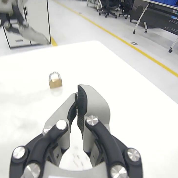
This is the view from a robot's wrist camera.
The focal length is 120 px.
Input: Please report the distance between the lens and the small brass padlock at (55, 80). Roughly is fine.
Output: 39cm.
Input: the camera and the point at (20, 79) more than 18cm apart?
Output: Yes.
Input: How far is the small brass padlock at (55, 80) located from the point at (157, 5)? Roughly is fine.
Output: 339cm.
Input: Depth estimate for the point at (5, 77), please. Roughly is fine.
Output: 42cm.
